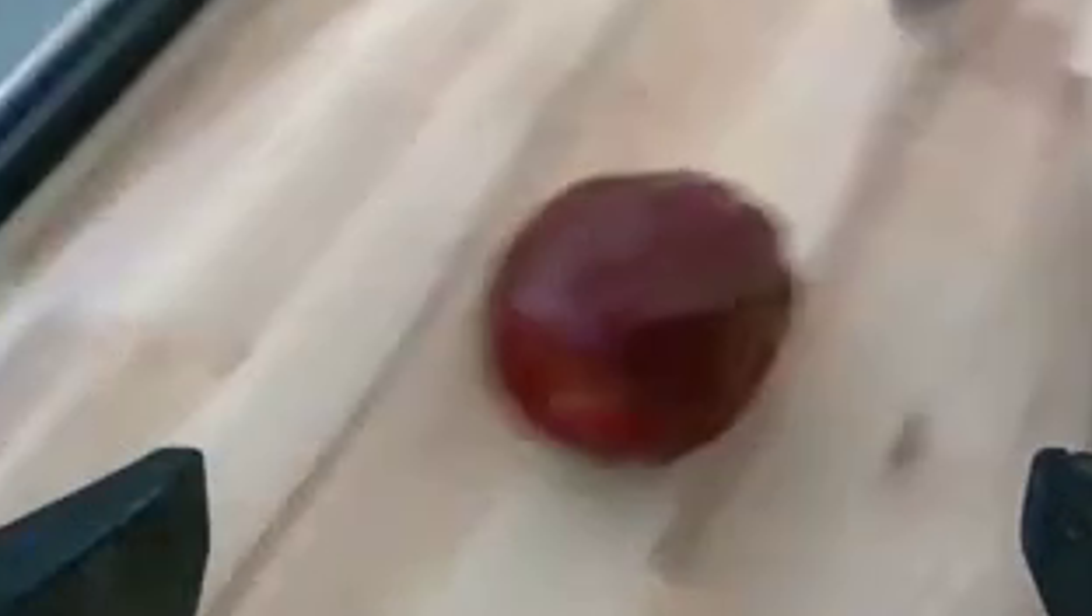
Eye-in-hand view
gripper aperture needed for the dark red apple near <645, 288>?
I'd put it at 7 cm.
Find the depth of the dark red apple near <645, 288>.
Looks like 28 cm.
